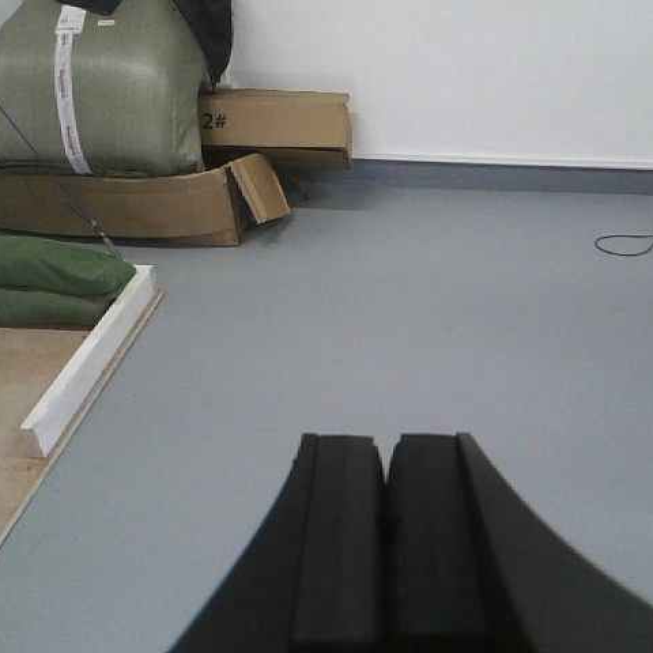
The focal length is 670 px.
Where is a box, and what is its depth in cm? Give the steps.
Location: (299, 128)
Edge pixels: (274, 165), (277, 91)
Apparent span = √((277 - 274)² + (165 - 91)²) = 74 px
Actual span ≈ 25.1 cm
Distance from the camera = focal length × actual span / apparent span = 670 × 25.1 / 74 = 227.3 cm
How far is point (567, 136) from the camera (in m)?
2.486
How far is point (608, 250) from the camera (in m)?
2.186
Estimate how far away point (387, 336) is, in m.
1.750
